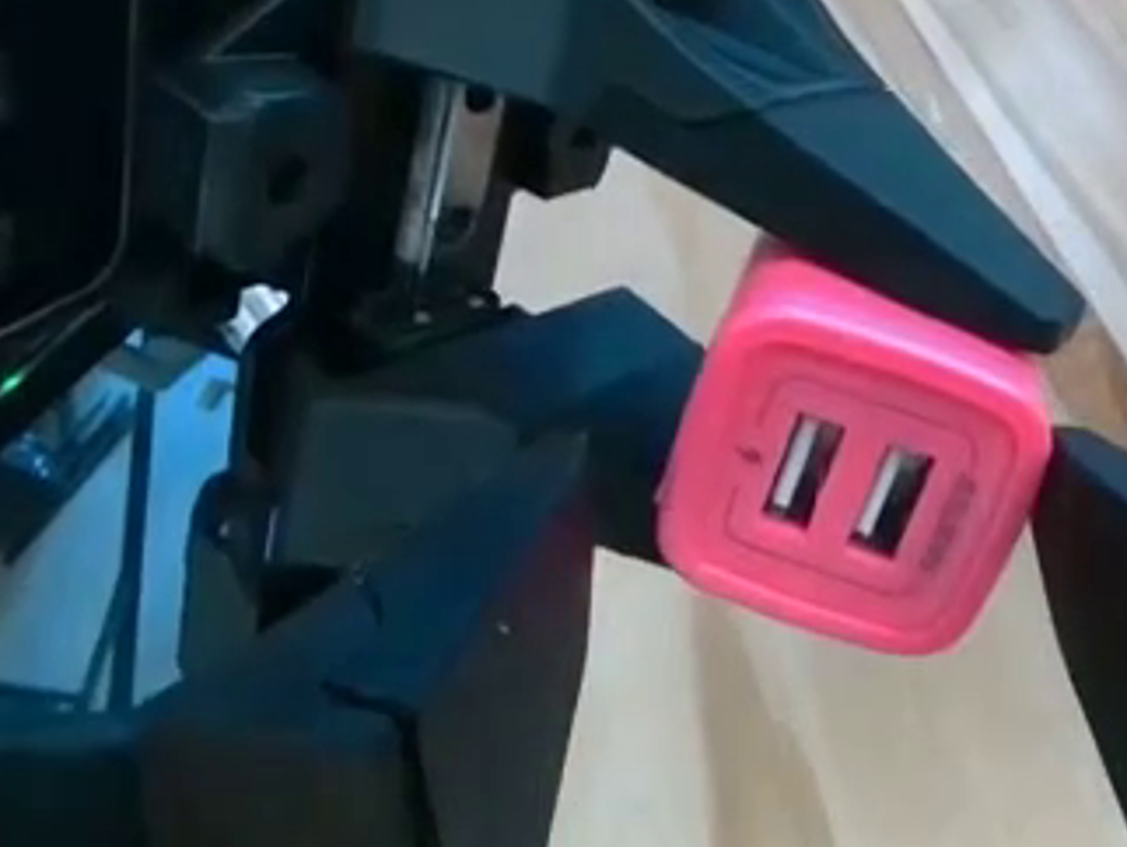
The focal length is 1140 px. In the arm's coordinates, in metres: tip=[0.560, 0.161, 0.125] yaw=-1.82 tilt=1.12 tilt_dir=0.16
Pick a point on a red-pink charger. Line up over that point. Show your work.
Red-pink charger: at (862, 449)
Spot straight below the gripper: (835, 465)
Error right in the picture ≈ 0.004 m
Error up in the picture ≈ -0.001 m
Picture right, in the arm's axes = (cos(yaw), sin(yaw)) = (cos(-1.82), sin(-1.82)) = (-0.247, -0.969)
Picture up, in the arm's axes = (-sin(yaw), cos(yaw)) = (0.969, -0.247)
Move = error right × picture right + error up × picture up = 0.004 × (-0.247, -0.969) + (-0.001) × (0.969, -0.247) = (-0.002, -0.004) m
New position = tip + move = (0.560, 0.161) + (-0.002, -0.004) = (0.558, 0.157) m
Distance to move = √((-0.002)² + (-0.004)²) = 0.004 m
Lined up before the move (within 0.02 m)? 0.004 < 0.02, so yes
